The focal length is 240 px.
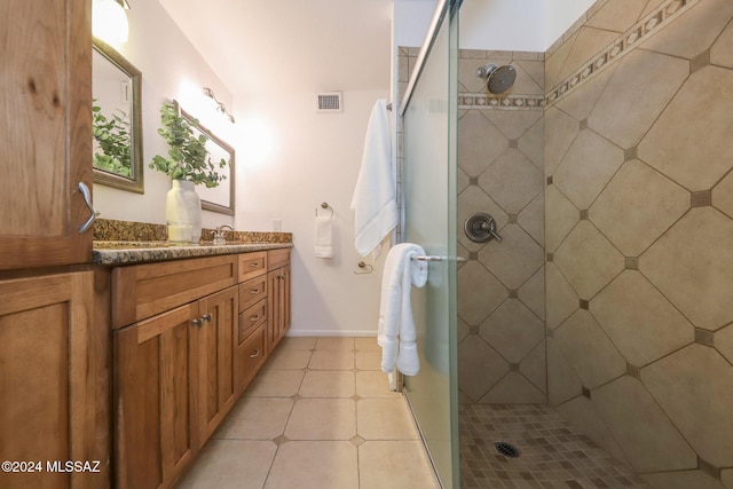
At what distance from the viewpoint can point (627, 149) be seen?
92 cm

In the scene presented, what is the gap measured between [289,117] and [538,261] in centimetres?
223

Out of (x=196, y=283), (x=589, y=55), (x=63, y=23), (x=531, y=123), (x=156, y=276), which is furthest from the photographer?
(x=531, y=123)

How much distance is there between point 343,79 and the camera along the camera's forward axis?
80.6 inches

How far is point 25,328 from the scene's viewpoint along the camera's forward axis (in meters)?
0.43

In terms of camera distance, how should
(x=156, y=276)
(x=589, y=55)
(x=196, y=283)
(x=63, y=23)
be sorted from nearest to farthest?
(x=63, y=23) < (x=156, y=276) < (x=196, y=283) < (x=589, y=55)

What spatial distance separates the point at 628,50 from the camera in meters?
0.92

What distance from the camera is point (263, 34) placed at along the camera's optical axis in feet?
5.22

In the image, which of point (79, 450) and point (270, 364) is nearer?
point (79, 450)

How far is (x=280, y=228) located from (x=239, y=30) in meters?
1.40

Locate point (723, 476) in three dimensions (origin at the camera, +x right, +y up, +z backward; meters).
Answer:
(1.01, -0.66, -0.69)

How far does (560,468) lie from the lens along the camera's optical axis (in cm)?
92

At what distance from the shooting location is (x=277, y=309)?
5.81ft

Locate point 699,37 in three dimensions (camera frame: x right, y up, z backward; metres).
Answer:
(1.01, 0.63, -0.74)

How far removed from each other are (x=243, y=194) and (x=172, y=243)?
45.0 inches

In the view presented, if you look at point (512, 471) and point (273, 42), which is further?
point (273, 42)

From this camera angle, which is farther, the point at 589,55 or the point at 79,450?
the point at 589,55

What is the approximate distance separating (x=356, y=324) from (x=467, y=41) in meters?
2.13

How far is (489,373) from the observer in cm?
129

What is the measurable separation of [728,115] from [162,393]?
70.6 inches

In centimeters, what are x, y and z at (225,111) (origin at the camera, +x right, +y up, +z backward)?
(-116, 109, -199)

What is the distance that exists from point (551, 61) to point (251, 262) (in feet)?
6.23

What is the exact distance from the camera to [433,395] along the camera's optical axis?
913mm
